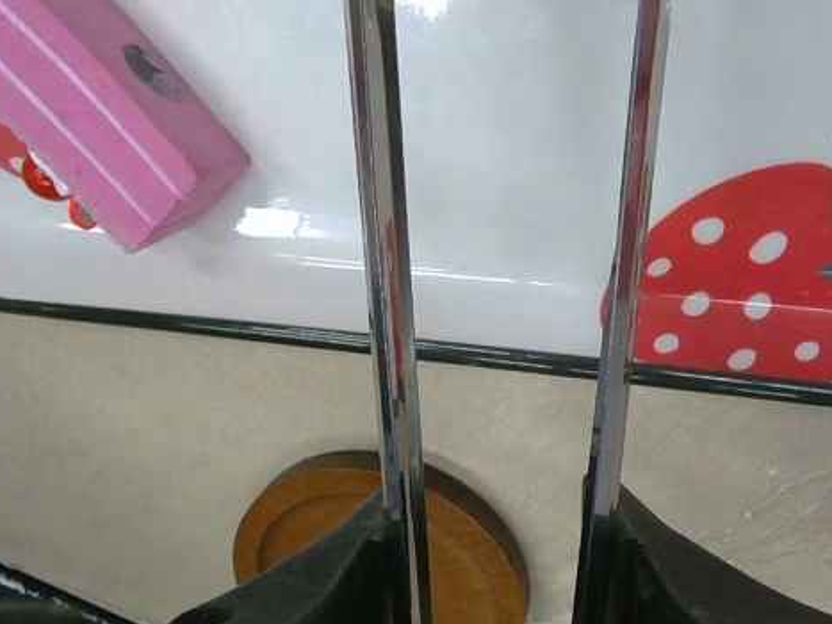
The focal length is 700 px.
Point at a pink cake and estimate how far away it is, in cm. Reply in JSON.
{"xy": [41, 47], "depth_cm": 16.3}
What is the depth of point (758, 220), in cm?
18.2
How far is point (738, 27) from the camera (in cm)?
16.3
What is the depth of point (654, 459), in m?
0.222
